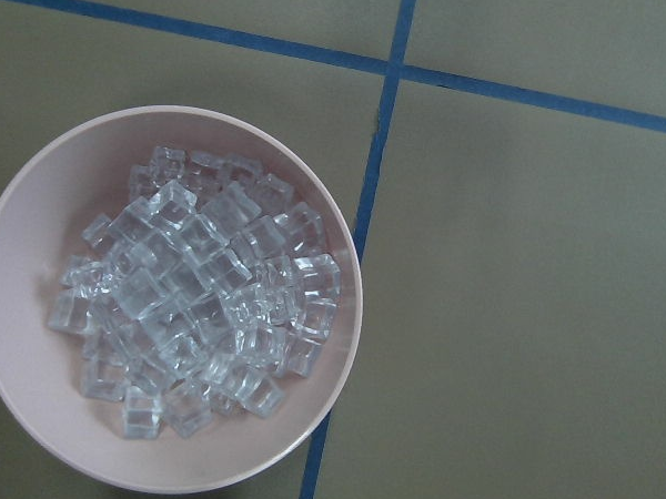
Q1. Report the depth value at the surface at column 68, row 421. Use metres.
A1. I'd estimate 0.287 metres.

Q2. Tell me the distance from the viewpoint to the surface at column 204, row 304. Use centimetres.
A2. It's about 30.4 centimetres away.

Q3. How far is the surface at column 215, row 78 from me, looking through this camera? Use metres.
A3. Roughly 0.355 metres.

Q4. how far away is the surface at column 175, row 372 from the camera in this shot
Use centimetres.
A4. Roughly 30.8 centimetres.

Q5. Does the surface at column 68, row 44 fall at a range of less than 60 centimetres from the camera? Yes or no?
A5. Yes.

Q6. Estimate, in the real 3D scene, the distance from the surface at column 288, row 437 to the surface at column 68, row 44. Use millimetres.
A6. Around 301 millimetres, point to point.

